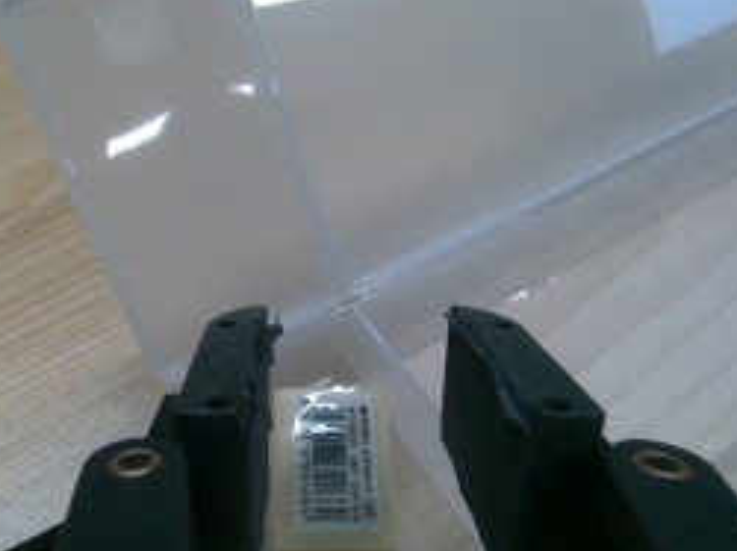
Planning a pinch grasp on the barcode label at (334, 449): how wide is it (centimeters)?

1.5 centimeters.

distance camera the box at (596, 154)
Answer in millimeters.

157 millimeters.

